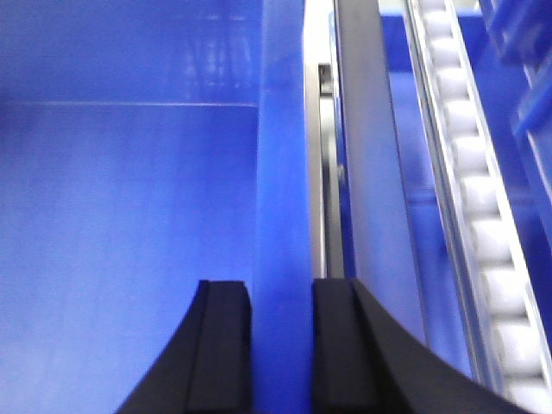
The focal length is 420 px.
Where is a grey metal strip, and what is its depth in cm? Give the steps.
Position in the image: (362, 172)
Edges: (348, 176), (399, 168)
Span in the image = √((399 − 348)² + (176 − 168)²) = 52 px
True span ≈ 3.5 cm
Distance from the camera = focal length × true span / span in the image = 420 × 3.5 / 52 = 28.3 cm
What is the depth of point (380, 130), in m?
0.31
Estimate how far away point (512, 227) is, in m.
0.30
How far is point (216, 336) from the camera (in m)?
0.09
